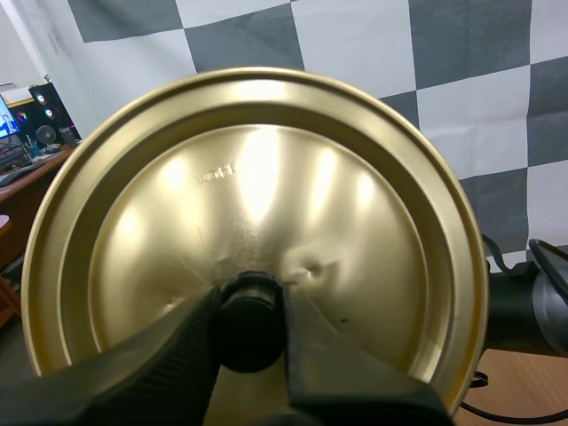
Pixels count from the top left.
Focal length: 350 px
- the lid at pixel (267, 177) distance from lens: 154 mm
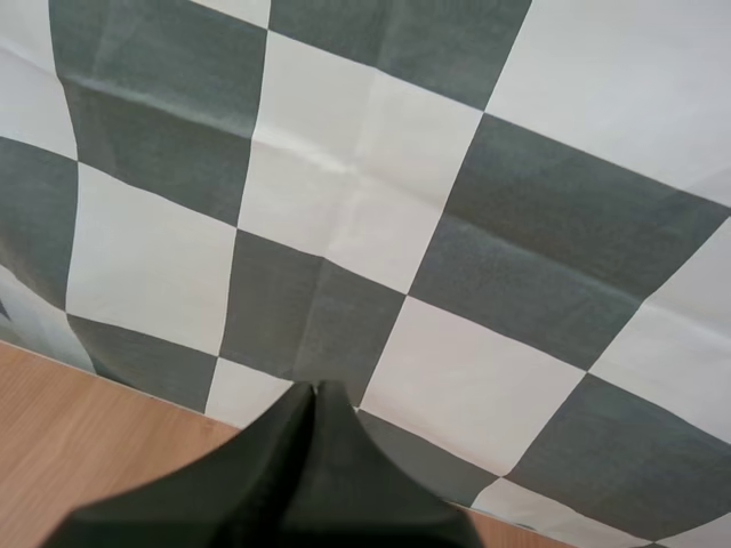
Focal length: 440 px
- the point at (647, 206) distance from lens: 275 mm
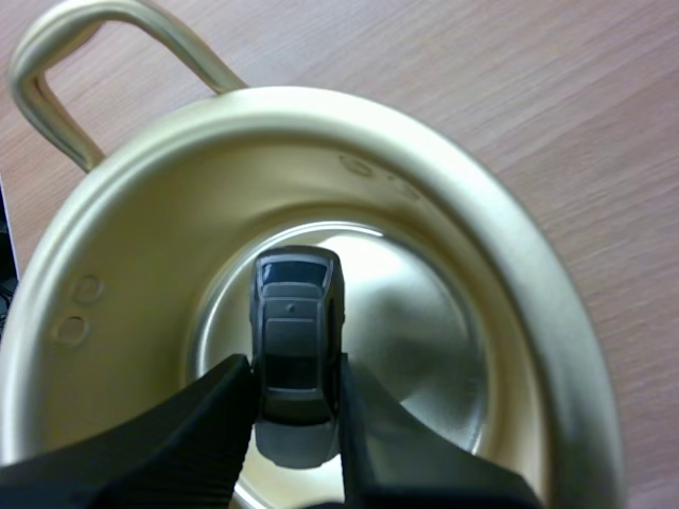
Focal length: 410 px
- the loop handle at pixel (31, 51) distance from lens: 101 mm
